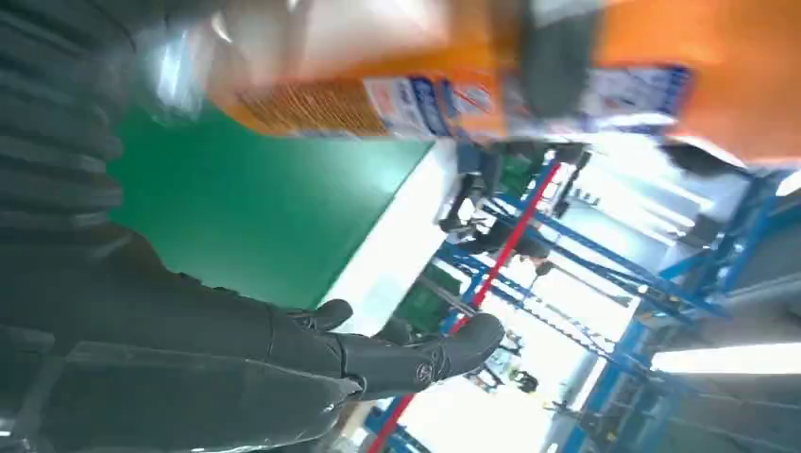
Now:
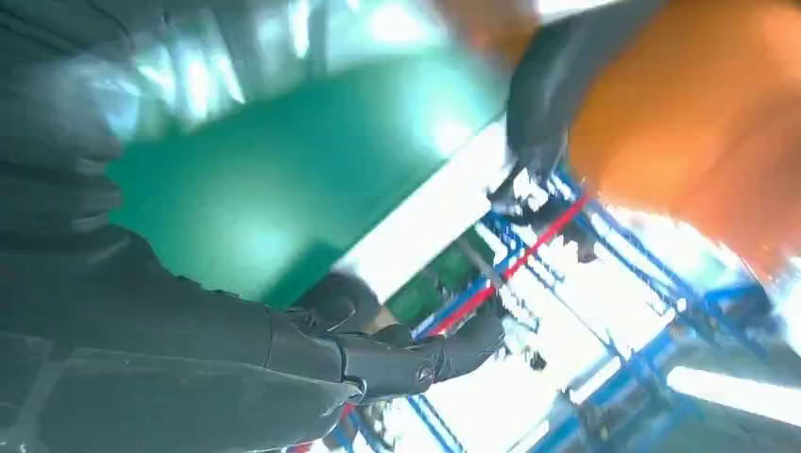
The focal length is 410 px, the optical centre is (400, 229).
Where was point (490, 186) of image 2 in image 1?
[439, 217]
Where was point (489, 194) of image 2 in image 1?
[441, 222]
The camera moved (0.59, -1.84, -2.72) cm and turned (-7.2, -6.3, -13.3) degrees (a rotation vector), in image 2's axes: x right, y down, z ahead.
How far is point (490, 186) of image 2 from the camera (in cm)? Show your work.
Same point in image 1: (439, 217)
Lens distortion: small
With the camera's turn undone = (439, 217) rotated by (7.2, 6.3, 13.3) degrees = (493, 180)
Parallax in y = 180 - 186 = -6 px, too small to triangulate
Estimated depth ≈ 120.8 cm
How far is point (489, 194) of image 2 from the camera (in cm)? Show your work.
Same point in image 1: (441, 222)
Lens distortion: small
With the camera's turn undone = (441, 222) rotated by (7.2, 6.3, 13.3) degrees = (494, 185)
Parallax in y = 185 - 194 = -9 px, too small to triangulate
Estimated depth ≈ 122.9 cm
